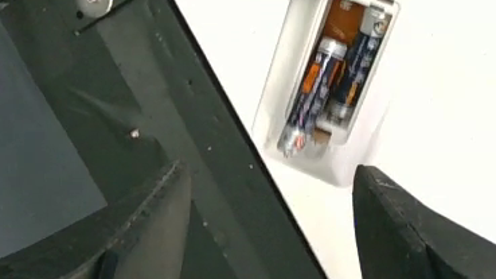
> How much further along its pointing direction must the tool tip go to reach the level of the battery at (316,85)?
about 4.3 centimeters
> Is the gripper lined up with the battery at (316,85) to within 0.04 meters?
yes
